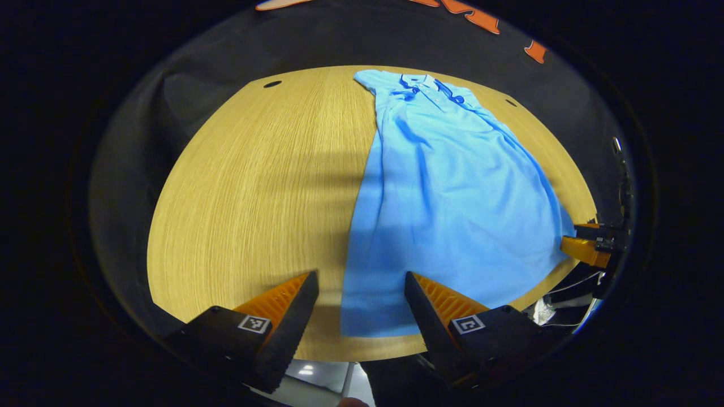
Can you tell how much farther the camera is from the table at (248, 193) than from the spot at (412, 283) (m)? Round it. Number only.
0.06
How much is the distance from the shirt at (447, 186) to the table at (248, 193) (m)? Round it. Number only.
0.23
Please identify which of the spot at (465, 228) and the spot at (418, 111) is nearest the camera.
spot at (465, 228)
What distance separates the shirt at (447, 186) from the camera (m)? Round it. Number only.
0.18
